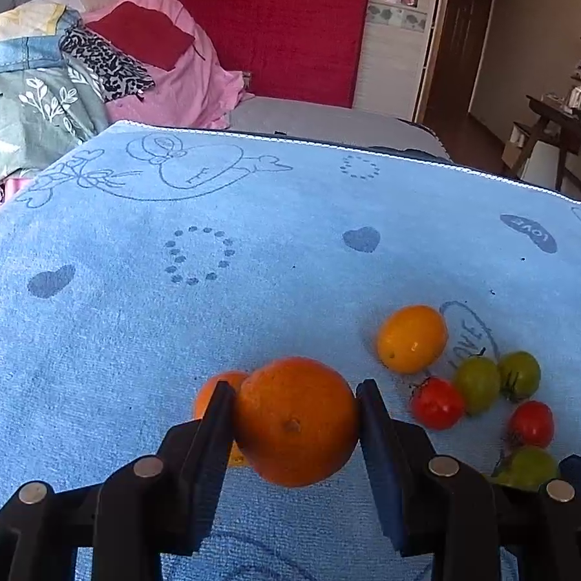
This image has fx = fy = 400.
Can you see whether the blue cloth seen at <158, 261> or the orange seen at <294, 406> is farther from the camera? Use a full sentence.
Comparing how far the blue cloth seen at <158, 261> and the orange seen at <294, 406> are from the camera, the farther is the blue cloth.
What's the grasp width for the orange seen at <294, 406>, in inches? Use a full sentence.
The orange seen at <294, 406> is approximately 1.4 in in width.
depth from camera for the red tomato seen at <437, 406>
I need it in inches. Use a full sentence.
The camera sees the red tomato seen at <437, 406> at a depth of 7.2 in.
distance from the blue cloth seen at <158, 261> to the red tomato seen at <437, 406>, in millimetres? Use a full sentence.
A string stretched from the blue cloth seen at <158, 261> to the red tomato seen at <437, 406> would measure 201 mm.
